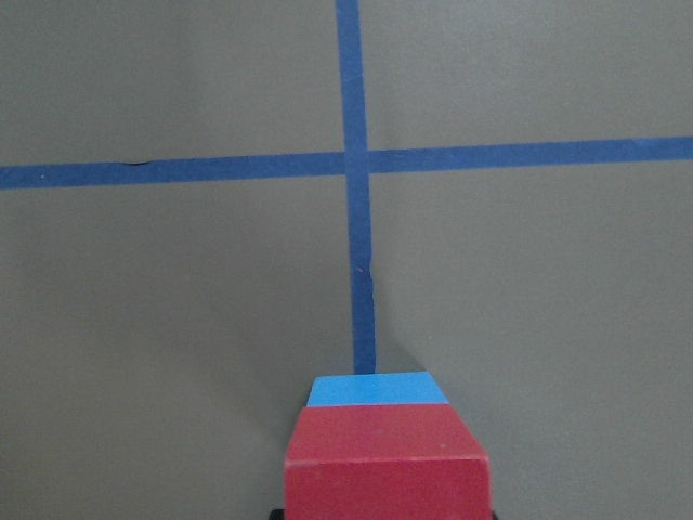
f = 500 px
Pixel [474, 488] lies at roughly 5.0 in from the camera.
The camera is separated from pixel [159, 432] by 8.8 in.
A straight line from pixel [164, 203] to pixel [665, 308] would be 8.9 in long.
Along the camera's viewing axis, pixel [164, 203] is 8.7 in out.
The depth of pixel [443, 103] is 8.7 in.
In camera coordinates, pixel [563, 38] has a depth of 8.7 in.
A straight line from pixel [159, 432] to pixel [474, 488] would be 5.9 in long.
